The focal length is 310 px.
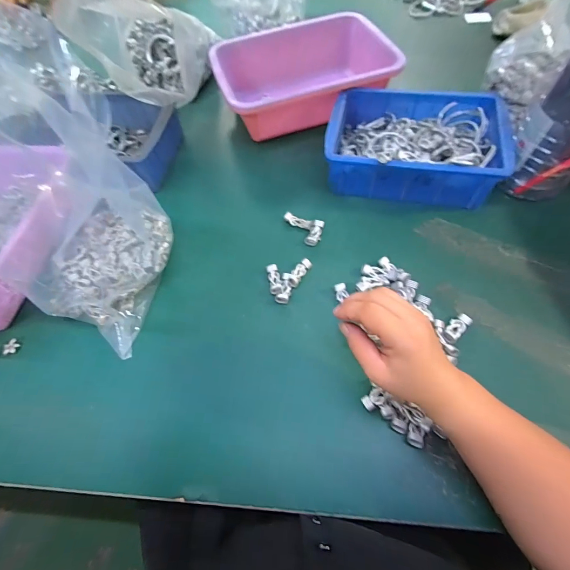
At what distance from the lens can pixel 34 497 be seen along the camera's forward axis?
2.916 ft

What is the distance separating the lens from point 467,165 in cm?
40.8

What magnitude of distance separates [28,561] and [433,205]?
1368 mm

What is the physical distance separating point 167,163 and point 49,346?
33.7 cm

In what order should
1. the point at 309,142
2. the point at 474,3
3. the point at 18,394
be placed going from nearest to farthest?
the point at 18,394 < the point at 309,142 < the point at 474,3

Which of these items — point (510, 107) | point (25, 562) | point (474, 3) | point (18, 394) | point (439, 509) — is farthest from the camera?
point (25, 562)

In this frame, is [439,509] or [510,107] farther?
[510,107]

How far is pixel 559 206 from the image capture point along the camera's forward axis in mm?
503

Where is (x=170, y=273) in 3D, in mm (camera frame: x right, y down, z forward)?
(-160, -15, 436)

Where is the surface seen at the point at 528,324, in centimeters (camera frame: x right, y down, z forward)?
(28.3, 4.6, 36.3)

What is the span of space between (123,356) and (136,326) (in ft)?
0.128

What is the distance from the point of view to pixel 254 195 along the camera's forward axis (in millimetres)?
520

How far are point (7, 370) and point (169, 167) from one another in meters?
0.379

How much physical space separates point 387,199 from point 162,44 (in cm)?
54.0

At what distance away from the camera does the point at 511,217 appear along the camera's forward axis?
18.38 inches

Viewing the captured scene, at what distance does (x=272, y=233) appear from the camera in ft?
1.531

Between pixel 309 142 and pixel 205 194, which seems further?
pixel 309 142

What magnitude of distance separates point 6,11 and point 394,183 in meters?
1.171

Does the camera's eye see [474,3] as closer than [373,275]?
No

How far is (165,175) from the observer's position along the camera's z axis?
0.538 m

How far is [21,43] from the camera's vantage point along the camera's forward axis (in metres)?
0.796

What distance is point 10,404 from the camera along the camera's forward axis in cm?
36.5

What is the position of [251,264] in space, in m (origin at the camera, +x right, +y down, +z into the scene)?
(-0.047, -0.027, 0.438)
